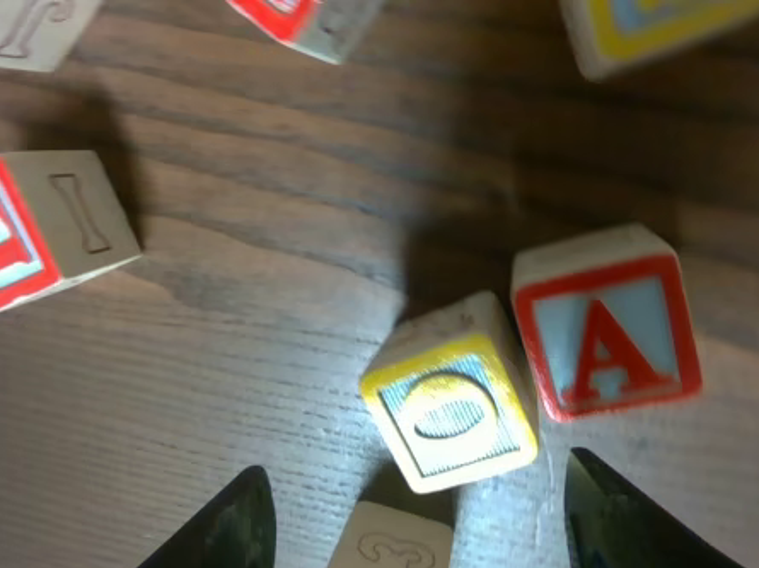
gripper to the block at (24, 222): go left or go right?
left
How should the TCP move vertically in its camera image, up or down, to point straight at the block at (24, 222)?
up
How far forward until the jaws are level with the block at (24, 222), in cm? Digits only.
4.4
